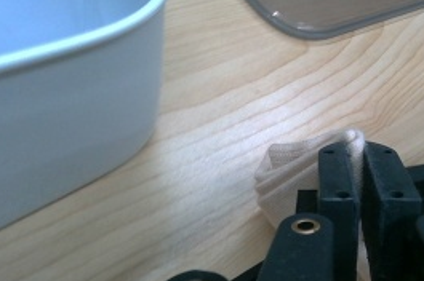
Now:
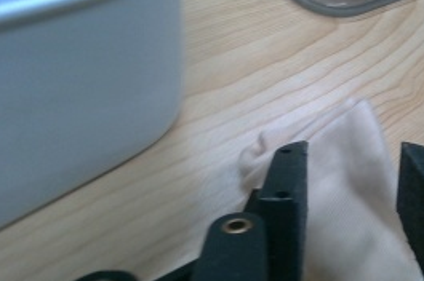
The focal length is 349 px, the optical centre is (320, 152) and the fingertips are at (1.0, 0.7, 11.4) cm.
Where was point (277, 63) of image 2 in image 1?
[249, 83]
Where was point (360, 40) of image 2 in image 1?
[329, 64]
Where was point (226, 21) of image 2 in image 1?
[201, 39]
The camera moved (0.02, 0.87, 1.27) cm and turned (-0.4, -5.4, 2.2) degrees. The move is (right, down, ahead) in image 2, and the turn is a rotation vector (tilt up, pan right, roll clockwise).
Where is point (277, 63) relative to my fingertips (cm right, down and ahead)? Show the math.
Same point in image 1: (249, 83)
Lens distortion: small
Corrected for the turn = (249, 83) rotated by (0.4, 5.4, -2.2) degrees = (280, 84)
Shift in y = 84 − 63 = 21 px
Pixels from centre = 84 − 152 = -68 px
Depth = (focal length × move down − pixels from centre × move ahead) ÷ shift = (349 × 0.87 − (-68) × 1.27) ÷ 21 = (303.63 − (-86.36)) ÷ 21 = 389.99 ÷ 21 = 18.6 cm
Right of the camera = (x − centre x) × depth ÷ focal length = (277 − 320) × 18.6 ÷ 349 = -2.3 cm
Down from the camera = (y − centre y) × depth ÷ focal length = (63 − 152) × 18.6 ÷ 349 = -4.7 cm
From the fingertips = (right, down, depth) − fingertips = (-2.3, -4.7, 18.6) − (1.0, 0.7, 11.4) = (-3.3, -5.4, 7.2) cm
Would closing now pinch that exact spot? no
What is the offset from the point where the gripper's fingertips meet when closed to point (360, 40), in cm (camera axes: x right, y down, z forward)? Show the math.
Same point in image 1: (329, 64)
Lens distortion: small
Corrected for the turn = (329, 64) rotated by (0.4, 5.4, -2.2) degrees = (359, 60)
Shift in y = 60 − 40 = 20 px
Pixels from centre = 60 − 152 = -92 px
Depth = (focal length × move down − pixels from centre × move ahead) ÷ shift = (349 × 0.87 − (-92) × 1.27) ÷ 20 = (303.63 − (-116.84)) ÷ 20 = 420.47 ÷ 20 = 21.0 cm
Right of the camera = (x − centre x) × depth ÷ focal length = (360 − 320) × 21.0 ÷ 349 = 2.4 cm
Down from the camera = (y − centre y) × depth ÷ focal length = (40 − 152) × 21.0 ÷ 349 = -6.7 cm
From the fingertips = (right, down, depth) − fingertips = (2.4, -6.7, 21.0) − (1.0, 0.7, 11.4) = (1.4, -7.4, 9.6) cm
Would closing now pinch that exact spot? no
